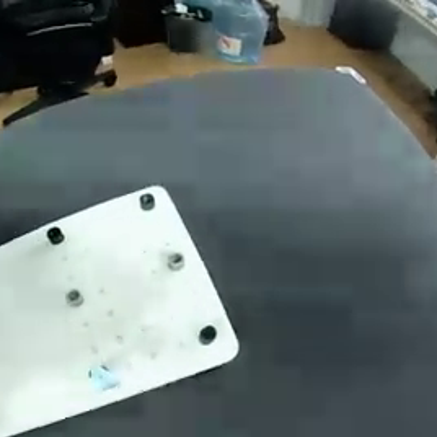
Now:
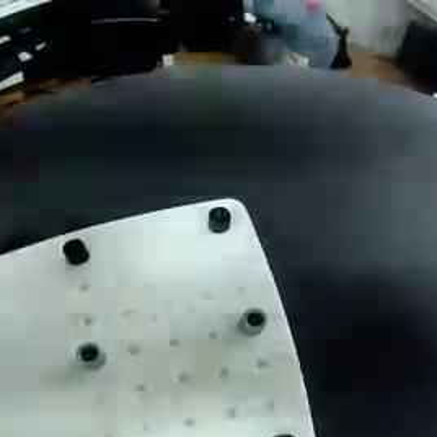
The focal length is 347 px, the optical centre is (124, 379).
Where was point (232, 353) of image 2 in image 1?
[166, 282]
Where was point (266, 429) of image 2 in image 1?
[196, 326]
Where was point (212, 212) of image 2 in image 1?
[141, 198]
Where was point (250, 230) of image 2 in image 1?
[170, 205]
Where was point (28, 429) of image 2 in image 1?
[38, 354]
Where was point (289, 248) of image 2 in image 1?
[200, 211]
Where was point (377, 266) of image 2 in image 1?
[269, 212]
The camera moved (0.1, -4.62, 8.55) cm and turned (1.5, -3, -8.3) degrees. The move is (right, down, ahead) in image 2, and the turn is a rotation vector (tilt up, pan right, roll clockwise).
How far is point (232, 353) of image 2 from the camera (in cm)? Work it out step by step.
In image 1: (166, 282)
Lens distortion: small
Corrected for the turn = (166, 282) rotated by (-1.5, 3, 8.3) degrees = (197, 299)
Disparity in y = 299 - 353 = -54 px
Pixels from centre = 299 - 379 = -80 px
Depth = (focal length × move down - pixels from centre × move ahead) / disparity = (347 × (-4.62) - (-80) × 8.55) / (-54) = (-1603.14 - (-684)) / (-54) = -919.14 / (-54) = 17.0 cm
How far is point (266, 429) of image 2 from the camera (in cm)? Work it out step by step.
In image 1: (196, 326)
Lens distortion: too large to triangulate
Estimated depth ≈ 15.3 cm
